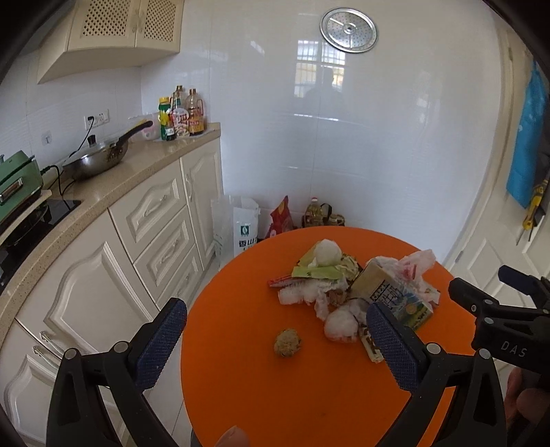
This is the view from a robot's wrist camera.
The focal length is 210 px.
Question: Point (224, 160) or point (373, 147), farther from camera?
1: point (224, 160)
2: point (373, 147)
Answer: 1: point (224, 160)

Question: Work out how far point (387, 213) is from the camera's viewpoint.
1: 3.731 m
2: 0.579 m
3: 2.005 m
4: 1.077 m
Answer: 4: 1.077 m

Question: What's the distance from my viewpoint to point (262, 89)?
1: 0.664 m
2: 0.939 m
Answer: 2: 0.939 m

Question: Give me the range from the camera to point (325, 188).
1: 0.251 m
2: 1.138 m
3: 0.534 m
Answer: 2: 1.138 m

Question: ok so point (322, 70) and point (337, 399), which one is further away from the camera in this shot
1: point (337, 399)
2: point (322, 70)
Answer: 2: point (322, 70)

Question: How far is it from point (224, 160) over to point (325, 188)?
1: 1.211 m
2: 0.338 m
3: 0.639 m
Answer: 3: 0.639 m

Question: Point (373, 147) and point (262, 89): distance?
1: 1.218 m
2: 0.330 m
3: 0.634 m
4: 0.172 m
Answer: 3: 0.634 m

